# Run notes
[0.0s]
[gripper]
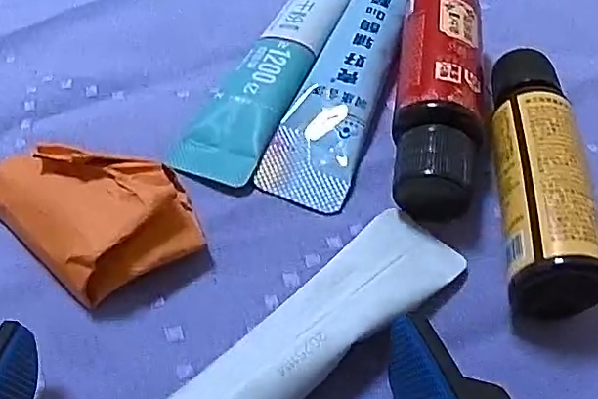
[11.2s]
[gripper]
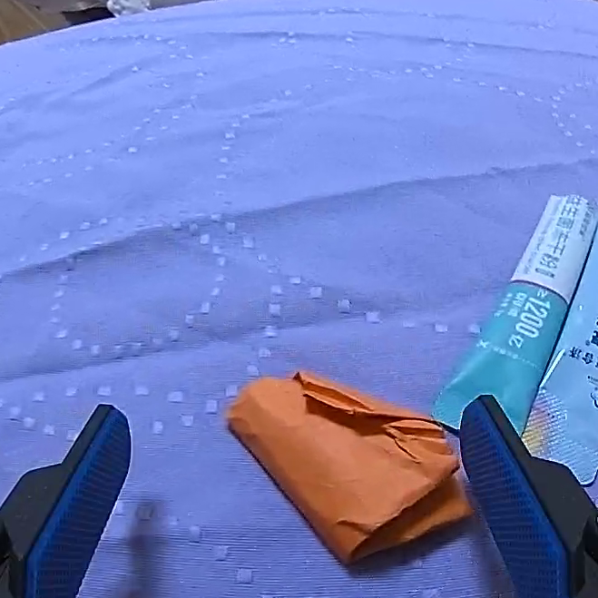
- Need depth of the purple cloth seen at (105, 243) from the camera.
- 18.4 centimetres
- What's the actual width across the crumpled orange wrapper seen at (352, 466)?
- 3.4 centimetres
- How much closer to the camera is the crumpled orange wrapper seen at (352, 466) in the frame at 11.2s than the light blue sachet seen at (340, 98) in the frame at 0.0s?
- 4.2 centimetres
